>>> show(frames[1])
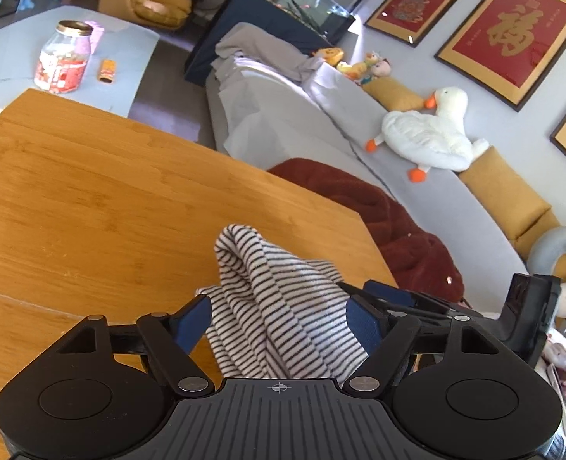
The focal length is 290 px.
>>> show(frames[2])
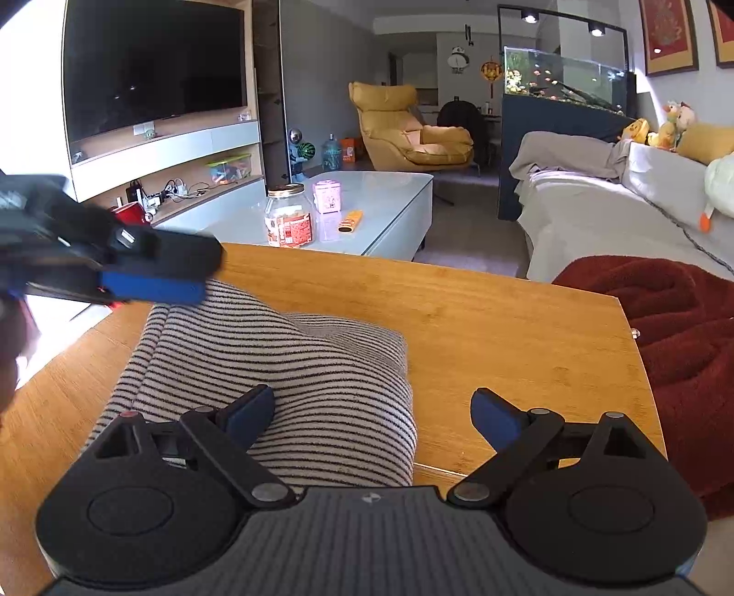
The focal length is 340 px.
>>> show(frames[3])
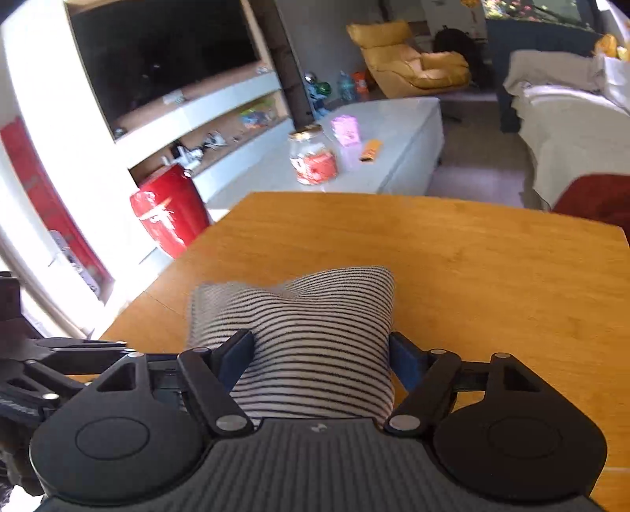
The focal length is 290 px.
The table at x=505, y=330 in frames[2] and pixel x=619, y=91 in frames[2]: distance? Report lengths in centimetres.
248.2

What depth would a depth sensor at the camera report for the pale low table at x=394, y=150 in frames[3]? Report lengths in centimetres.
80.2

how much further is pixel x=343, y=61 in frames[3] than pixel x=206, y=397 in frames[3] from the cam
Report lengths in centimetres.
340.2

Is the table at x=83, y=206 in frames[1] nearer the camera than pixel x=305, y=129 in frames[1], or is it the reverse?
table at x=83, y=206 in frames[1]

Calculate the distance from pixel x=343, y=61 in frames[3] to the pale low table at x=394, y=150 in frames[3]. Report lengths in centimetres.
373.2

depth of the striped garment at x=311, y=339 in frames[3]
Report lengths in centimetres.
12.4

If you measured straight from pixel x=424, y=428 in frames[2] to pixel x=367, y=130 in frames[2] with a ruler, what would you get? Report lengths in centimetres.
257.4

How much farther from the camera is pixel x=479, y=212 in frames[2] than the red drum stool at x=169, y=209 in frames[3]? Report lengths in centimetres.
143.8

